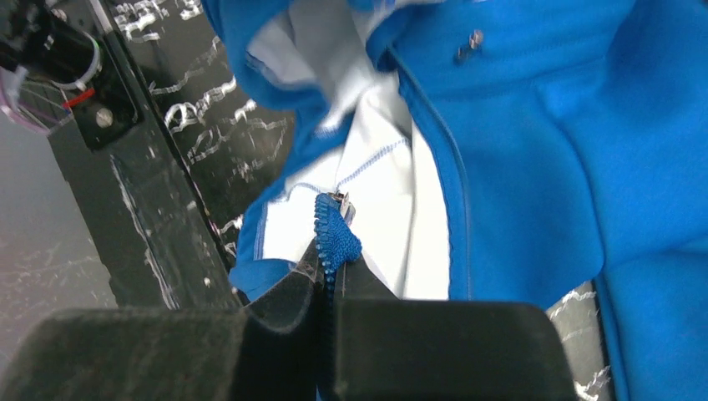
* **d(the spot at pixel column 471, row 135, the spot at pixel column 384, row 268) (centimetres):** 11.7
* **viewer distance to the spot at pixel column 627, row 301 (centimetres):** 24.8
* **the spot at pixel column 316, row 105 camera depth (centimetres):** 26.3
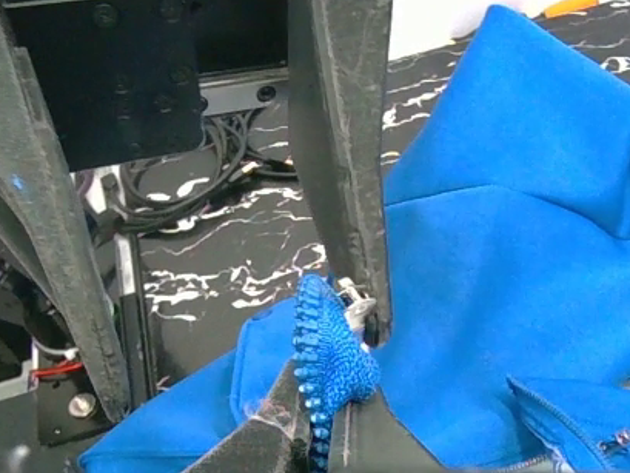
* **d(the spot at pixel column 197, row 74, the spot at pixel column 154, row 265) (centimetres):** 44.1
* **viewer distance to the spot at pixel column 113, row 10 (centimetres):** 15.9
* **the spot at pixel column 154, row 265 camera depth (centimetres):** 59.9
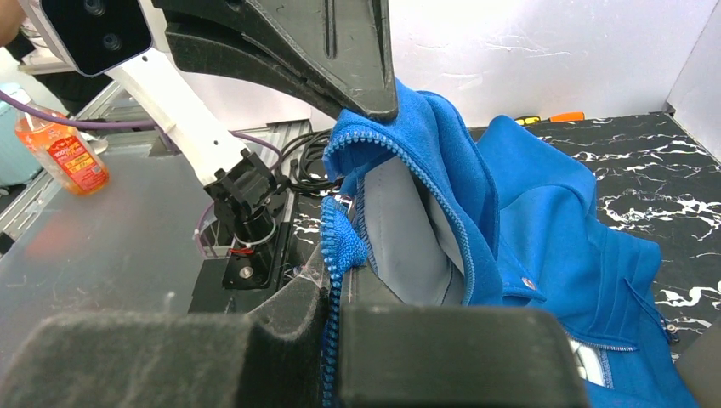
* **d(the spot at pixel column 515, row 323, the spot at pixel column 30, row 36) (centimetres):** 161.4
* **viewer distance to the spot at pixel column 30, row 36 (centimetres):** 113.8
* **the spot at pixel column 160, row 305 camera depth (centimetres):** 52.6
